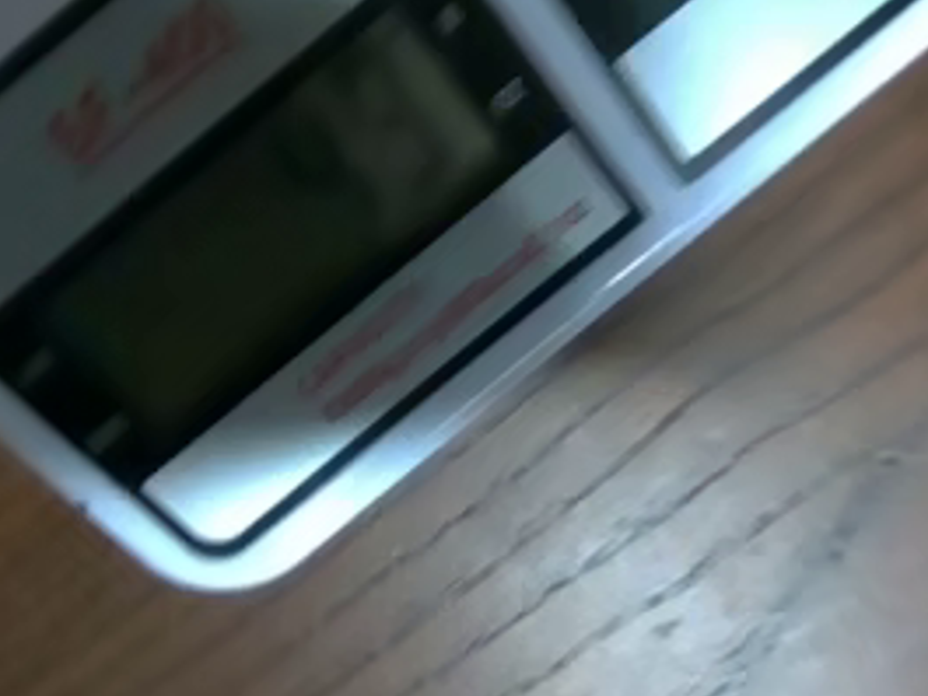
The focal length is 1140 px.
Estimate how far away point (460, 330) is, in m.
0.137
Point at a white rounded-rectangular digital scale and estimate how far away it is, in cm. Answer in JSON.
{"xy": [222, 120], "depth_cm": 12.2}
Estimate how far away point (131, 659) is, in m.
0.157
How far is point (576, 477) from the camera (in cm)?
16.2
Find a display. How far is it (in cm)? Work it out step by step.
Pixel: (285, 229)
Opposite edges: (103, 375), (457, 85)
Apparent span = sqrt((457 - 103)^2 + (375 - 85)^2) = 458 px
Physical span ≈ 5.2 cm
Distance = focal length * physical span / apparent span = 1140 * 5.2 / 458 = 12.9 cm
